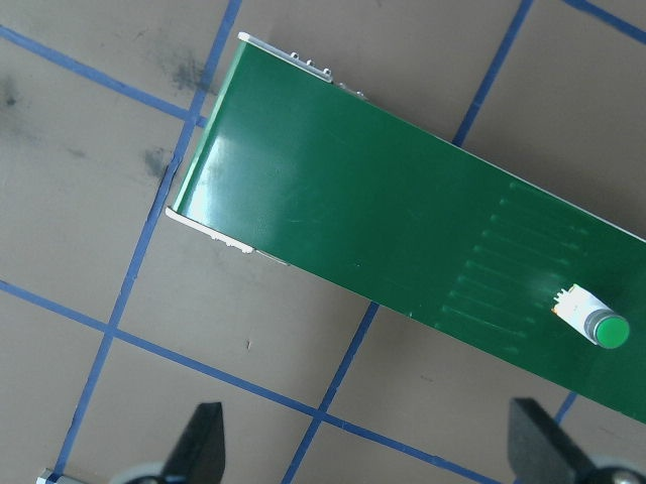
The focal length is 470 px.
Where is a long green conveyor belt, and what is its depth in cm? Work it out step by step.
Pixel: (306, 173)
Edge pixels: (406, 314), (476, 157)
Size in pixels = √((476 - 406)² + (314 - 157)²) = 172 px
Real size ≈ 14.7 cm
Depth = focal length · real size / size in pixels = 470 · 14.7 / 172 = 40.2 cm
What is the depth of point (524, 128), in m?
0.448
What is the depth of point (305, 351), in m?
0.496
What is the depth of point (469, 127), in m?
0.448
